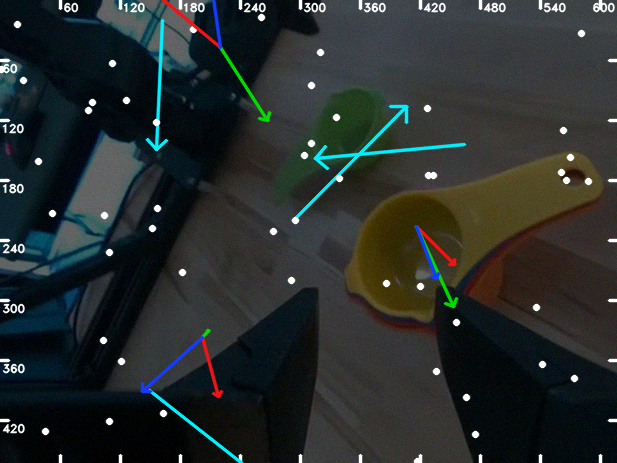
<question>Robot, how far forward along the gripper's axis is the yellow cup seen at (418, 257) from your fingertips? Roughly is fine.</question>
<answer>15 centimetres</answer>
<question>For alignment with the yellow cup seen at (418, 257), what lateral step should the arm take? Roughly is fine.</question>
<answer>Right by 4 centimetres</answer>
